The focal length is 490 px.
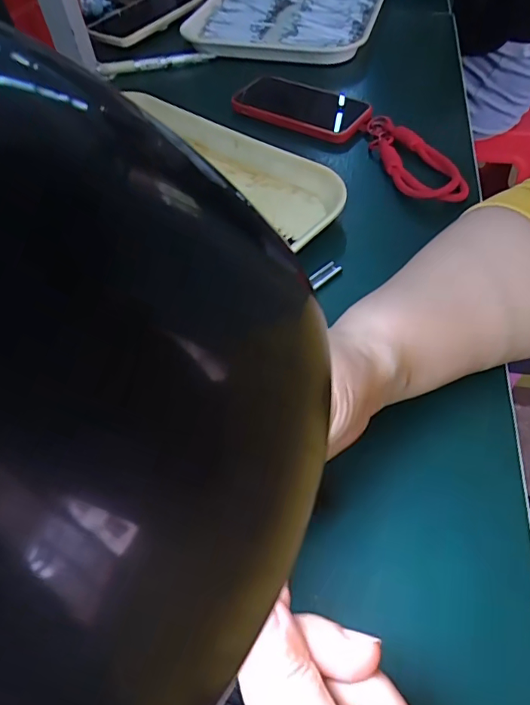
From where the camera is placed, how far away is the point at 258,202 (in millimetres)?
412

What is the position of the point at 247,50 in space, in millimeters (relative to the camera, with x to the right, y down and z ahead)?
(-20, -363, 565)

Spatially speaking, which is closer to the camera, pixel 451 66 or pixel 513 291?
pixel 513 291

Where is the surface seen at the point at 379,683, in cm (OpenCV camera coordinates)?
(3.4, 9.6, 14.7)

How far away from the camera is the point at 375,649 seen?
0.147 meters

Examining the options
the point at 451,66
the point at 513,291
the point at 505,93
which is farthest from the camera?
the point at 505,93

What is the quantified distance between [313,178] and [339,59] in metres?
0.258

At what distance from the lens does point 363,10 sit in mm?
590

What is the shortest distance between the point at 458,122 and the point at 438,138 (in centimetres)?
5.4

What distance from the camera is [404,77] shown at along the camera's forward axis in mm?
805

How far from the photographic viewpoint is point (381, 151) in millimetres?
424

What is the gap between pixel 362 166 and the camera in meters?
0.425

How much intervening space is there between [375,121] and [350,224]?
0.142 m

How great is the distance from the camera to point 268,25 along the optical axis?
0.603m

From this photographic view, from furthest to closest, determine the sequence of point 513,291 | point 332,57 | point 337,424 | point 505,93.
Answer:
point 505,93
point 332,57
point 513,291
point 337,424

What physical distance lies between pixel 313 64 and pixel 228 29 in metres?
0.127

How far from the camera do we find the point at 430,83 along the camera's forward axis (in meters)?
0.815

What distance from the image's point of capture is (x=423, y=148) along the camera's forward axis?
1.370 feet

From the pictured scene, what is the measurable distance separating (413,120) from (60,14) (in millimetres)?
675

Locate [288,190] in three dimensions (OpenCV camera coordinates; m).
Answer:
(0.020, -0.138, 0.405)

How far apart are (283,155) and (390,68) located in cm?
51.8

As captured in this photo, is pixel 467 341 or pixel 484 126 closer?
pixel 467 341

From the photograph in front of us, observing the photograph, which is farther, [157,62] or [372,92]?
[372,92]
